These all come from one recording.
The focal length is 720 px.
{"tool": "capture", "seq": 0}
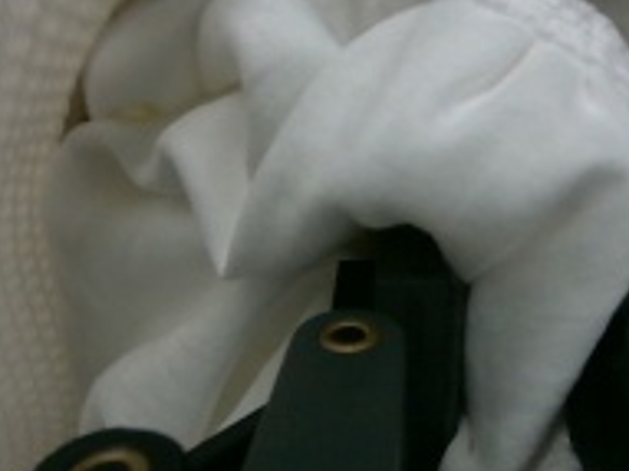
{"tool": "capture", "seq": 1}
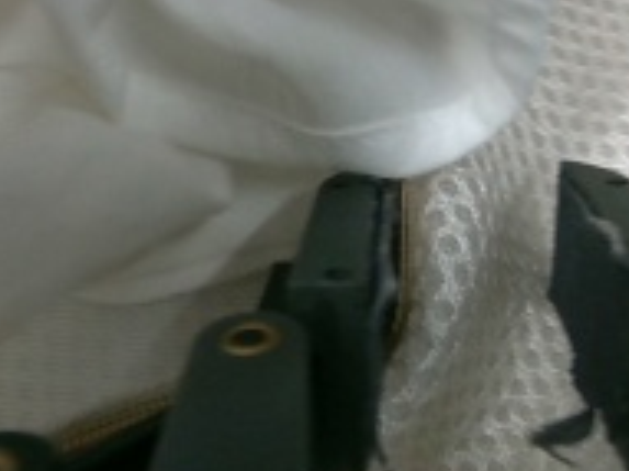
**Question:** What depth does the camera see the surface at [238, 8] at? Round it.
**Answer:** ~4 inches

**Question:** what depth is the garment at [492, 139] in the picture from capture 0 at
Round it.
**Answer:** ~3 inches

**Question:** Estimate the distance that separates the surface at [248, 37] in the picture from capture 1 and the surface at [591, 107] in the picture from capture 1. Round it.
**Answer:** ~3 inches

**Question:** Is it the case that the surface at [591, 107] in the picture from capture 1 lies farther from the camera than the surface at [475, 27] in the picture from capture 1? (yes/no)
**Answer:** Yes

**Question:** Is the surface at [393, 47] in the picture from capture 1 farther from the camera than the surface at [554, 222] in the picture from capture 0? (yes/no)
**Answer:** Yes

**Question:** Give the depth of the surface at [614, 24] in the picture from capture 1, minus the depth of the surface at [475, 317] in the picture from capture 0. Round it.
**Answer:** 2 inches

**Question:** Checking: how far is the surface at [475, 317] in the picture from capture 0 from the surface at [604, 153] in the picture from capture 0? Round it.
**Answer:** ~1 inch

